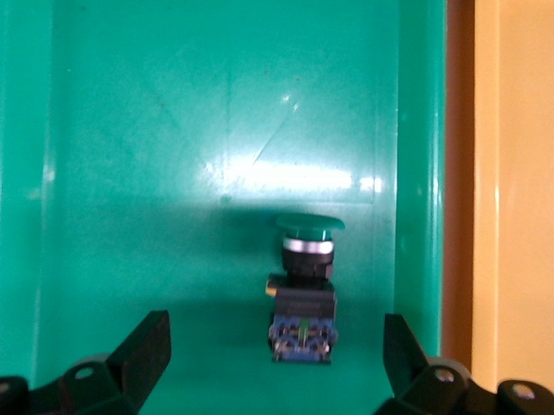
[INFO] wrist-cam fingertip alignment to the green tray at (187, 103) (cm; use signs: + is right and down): (-6, -11)
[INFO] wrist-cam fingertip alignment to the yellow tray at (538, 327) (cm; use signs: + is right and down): (+16, +4)
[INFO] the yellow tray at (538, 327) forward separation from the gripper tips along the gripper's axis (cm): 6
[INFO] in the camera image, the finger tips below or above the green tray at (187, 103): below
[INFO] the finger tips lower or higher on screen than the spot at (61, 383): higher
